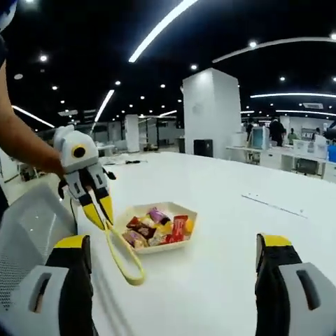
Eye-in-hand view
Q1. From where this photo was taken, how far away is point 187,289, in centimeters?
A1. 18.0 cm.

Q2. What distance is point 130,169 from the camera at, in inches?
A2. 43.8 in.

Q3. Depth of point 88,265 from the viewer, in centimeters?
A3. 7.4 cm.

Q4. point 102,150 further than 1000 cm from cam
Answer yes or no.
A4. No.

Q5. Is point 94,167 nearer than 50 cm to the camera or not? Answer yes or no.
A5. Yes.

